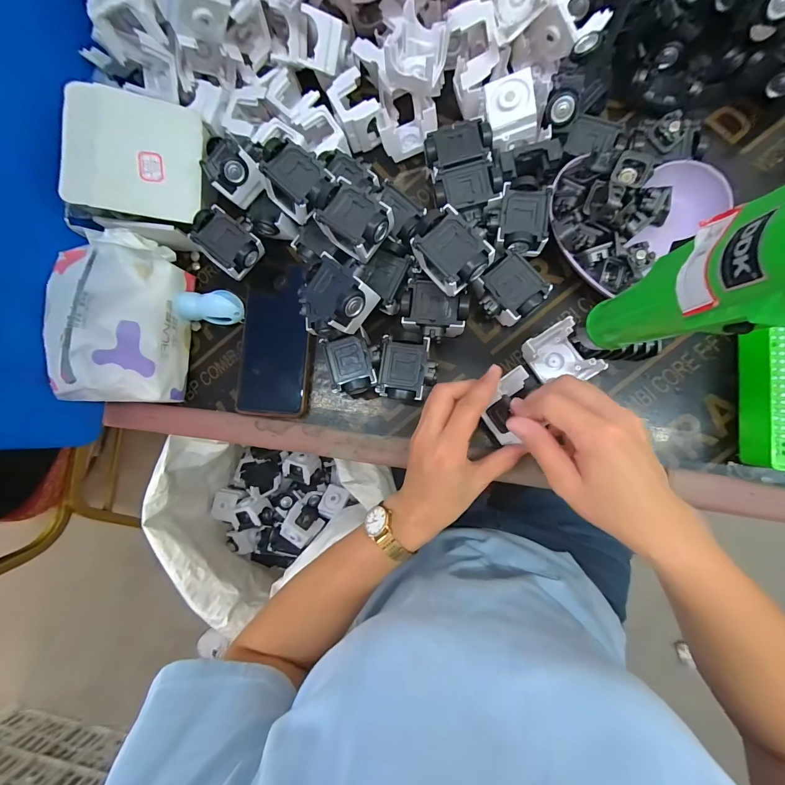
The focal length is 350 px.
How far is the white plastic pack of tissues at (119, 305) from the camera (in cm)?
33.9
